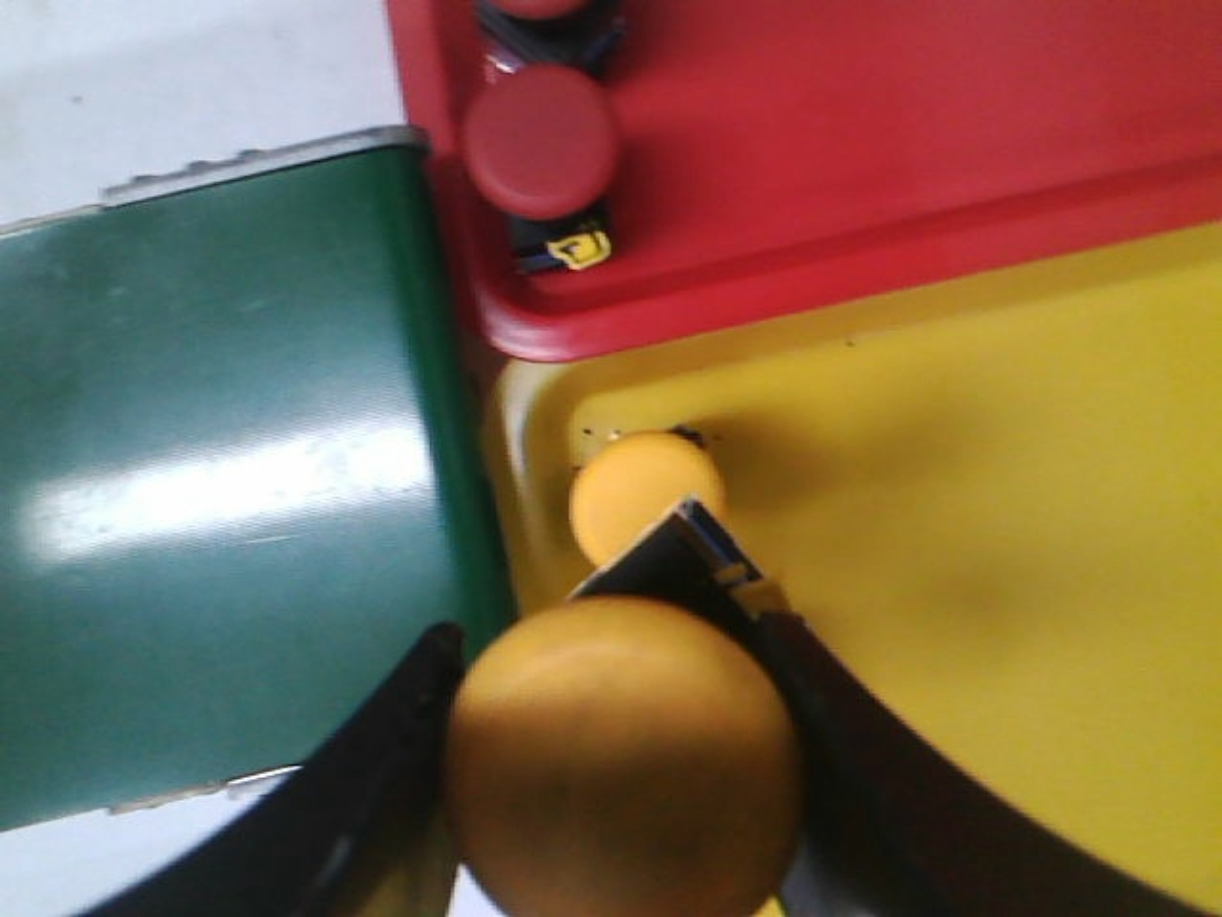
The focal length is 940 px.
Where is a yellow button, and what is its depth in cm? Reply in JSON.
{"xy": [625, 751], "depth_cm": 8.8}
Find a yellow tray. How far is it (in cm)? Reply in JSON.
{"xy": [993, 575], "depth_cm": 30.5}
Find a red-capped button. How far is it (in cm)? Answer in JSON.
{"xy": [545, 144], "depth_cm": 22.9}
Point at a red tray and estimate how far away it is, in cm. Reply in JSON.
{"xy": [860, 134], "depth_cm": 30.1}
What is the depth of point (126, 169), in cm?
30.7
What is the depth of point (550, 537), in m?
0.29
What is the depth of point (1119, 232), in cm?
27.0
